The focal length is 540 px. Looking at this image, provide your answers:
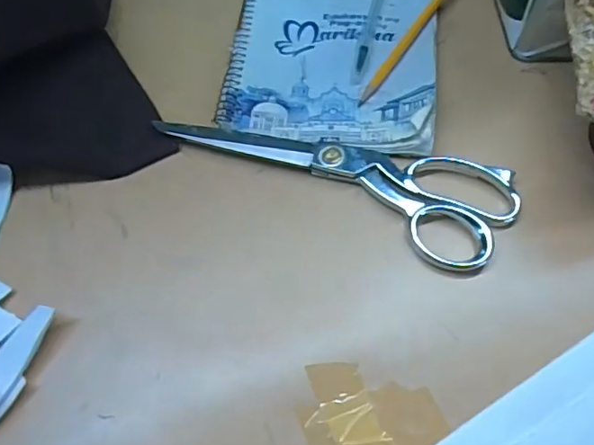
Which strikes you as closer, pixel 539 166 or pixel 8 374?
pixel 8 374

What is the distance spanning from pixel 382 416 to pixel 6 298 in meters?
0.232

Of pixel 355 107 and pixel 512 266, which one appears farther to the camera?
pixel 355 107

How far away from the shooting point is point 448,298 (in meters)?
0.318

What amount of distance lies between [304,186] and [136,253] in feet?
0.382

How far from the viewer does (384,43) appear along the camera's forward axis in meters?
0.408

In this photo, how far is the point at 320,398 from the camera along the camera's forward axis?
29.7 centimetres

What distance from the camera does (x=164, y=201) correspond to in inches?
14.42

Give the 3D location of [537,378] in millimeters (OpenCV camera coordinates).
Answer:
(131, 85, 290)

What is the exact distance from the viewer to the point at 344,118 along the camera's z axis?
380 mm

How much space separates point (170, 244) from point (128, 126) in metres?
0.089

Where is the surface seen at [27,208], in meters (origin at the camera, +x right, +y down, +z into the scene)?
(-0.176, -0.010, 0.366)

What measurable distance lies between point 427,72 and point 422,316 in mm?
179

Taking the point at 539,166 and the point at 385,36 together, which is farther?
the point at 385,36

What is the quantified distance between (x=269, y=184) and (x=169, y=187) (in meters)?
0.067

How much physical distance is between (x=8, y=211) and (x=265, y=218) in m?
0.167

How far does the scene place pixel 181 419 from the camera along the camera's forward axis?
0.299 metres

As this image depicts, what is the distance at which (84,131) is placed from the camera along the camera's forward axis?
1.197 ft

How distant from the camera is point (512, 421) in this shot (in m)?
0.281

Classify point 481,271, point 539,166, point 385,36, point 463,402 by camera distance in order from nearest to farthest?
point 463,402
point 481,271
point 539,166
point 385,36

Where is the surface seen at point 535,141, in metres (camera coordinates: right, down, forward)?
(0.167, -0.057, 0.372)

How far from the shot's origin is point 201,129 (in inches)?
14.81

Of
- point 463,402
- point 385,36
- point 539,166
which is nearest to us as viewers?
point 463,402
